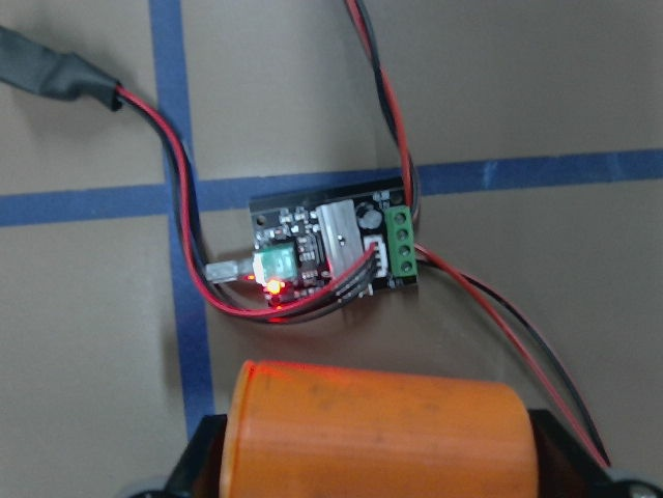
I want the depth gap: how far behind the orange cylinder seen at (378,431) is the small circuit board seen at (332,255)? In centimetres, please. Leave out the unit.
4.0

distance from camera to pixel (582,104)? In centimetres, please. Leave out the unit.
15.9

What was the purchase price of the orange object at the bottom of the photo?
The purchase price of the orange object cannot be determined from the photo.

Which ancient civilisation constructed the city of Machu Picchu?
Machu Picchu was constructed by the Inca civilisation.

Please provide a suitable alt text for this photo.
A small circuit board with red and black wires and a glowing light rests on a surface marked with blue lines, with an orange rounded object in the foreground.

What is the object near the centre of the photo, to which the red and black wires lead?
It is a small electronic circuit board.

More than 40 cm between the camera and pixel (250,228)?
Nope

